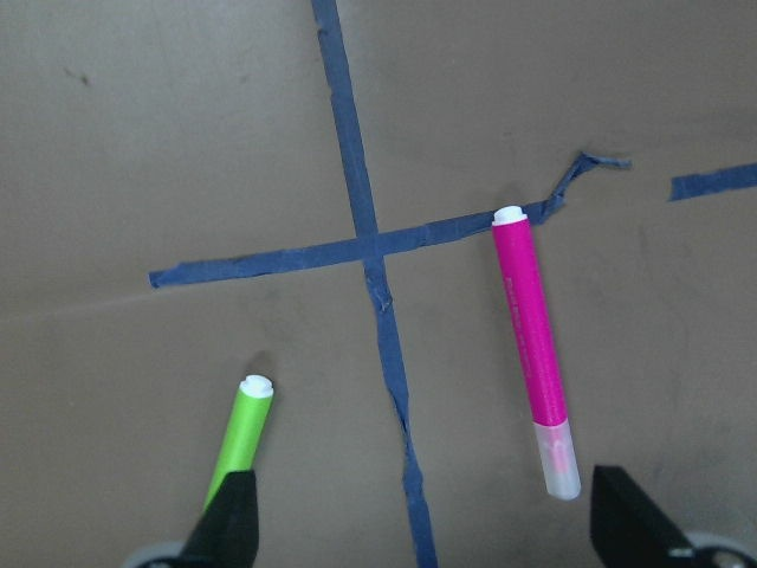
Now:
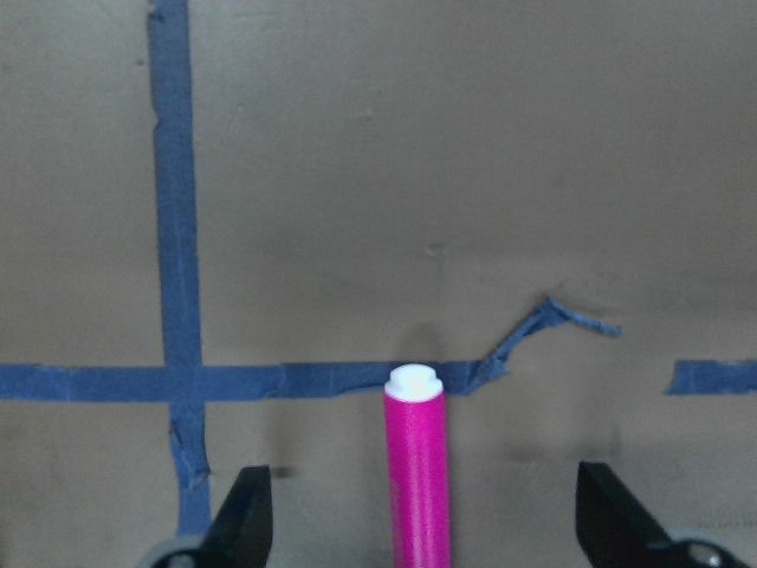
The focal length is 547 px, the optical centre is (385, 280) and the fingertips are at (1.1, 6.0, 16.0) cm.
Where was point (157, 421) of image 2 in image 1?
[357, 272]
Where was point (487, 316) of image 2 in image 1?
[546, 171]
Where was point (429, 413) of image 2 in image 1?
[522, 230]
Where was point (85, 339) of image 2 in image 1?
[308, 229]
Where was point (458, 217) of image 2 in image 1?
[517, 113]
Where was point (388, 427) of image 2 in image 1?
[498, 246]
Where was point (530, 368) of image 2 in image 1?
[579, 199]
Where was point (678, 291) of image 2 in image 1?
[665, 132]
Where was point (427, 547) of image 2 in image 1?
[537, 324]
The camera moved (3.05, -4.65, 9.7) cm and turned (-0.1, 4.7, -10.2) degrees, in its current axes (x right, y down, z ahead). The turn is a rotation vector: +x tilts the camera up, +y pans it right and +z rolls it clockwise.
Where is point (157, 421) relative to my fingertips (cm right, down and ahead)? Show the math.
In image 1: (357, 272)
Lens distortion: small
Without the rotation = (357, 272) rotated by (0.1, -4.7, 10.2) degrees = (314, 262)
Parallax in y = 262 - 421 = -159 px
Pixels from centre = 262 - 280 = -18 px
Depth = (focal length * move down - pixels from centre * move ahead) / parallax = (547 * (-4.65) - (-18) * 9.7) / (-159) = (-2543.55 - (-174.6)) / (-159) = -2368.95 / (-159) = 14.9 cm
Right of the camera = (x - centre x) * depth / focal length = (157 - 385) * 14.9 / 547 = -6.2 cm
Down from the camera = (y - centre y) * depth / focal length = (421 - 280) * 14.9 / 547 = 3.8 cm
Offset = (right, down, depth) - fingertips = (-6.2, 3.8, 14.9) - (1.1, 6.0, 16.0) = (-7.3, -2.2, -1.1) cm
Would closing now pinch that exact spot? no
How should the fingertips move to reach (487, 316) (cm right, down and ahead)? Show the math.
In image 1: (546, 171)
Lens distortion: small
Without the rotation = (546, 171) rotated by (0.1, -4.7, 10.2) degrees = (515, 198)
Parallax in y = 198 - 316 = -118 px
Pixels from centre = 198 - 280 = -82 px
Depth = (focal length * move down - pixels from centre * move ahead) / parallax = (547 * (-4.65) - (-82) * 9.7) / (-118) = (-2543.55 - (-795.4)) / (-118) = -1748.15 / (-118) = 14.8 cm
Right of the camera = (x - centre x) * depth / focal length = (487 - 385) * 14.8 / 547 = 2.8 cm
Down from the camera = (y - centre y) * depth / focal length = (316 - 280) * 14.8 / 547 = 1.0 cm
Offset = (right, down, depth) - fingertips = (2.8, 1.0, 14.8) - (1.1, 6.0, 16.0) = (1.7, -5.0, -1.2) cm
Would closing now pinch that exact spot? no
